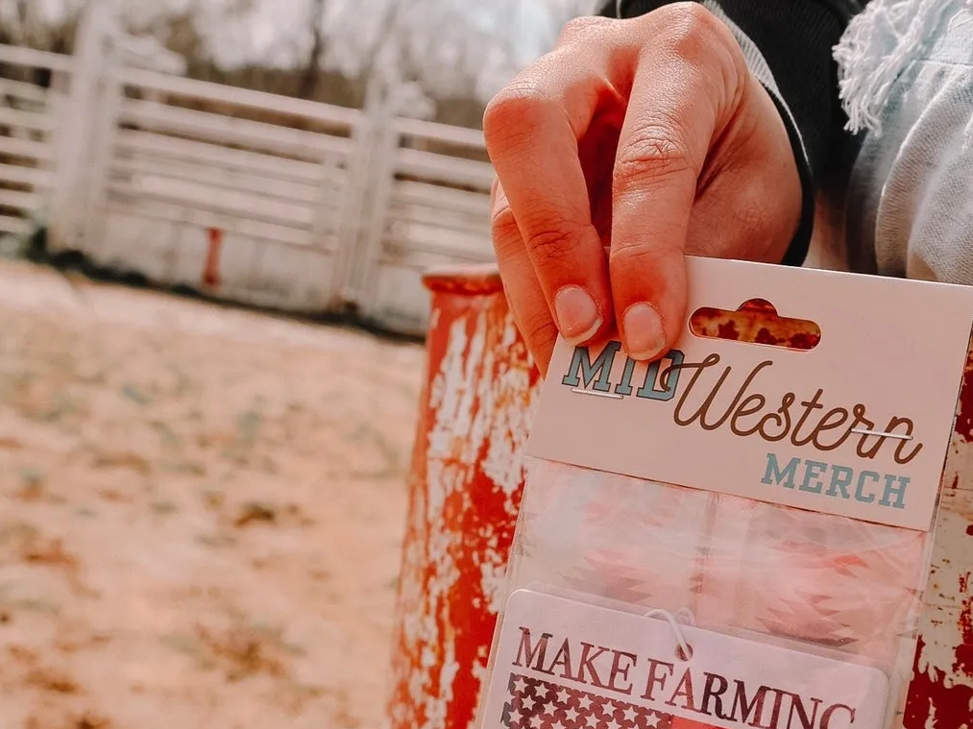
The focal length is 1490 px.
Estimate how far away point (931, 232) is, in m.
0.359
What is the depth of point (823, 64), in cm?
41.9
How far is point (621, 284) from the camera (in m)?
0.321
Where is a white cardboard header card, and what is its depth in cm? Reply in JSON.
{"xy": [776, 393], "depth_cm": 30.9}
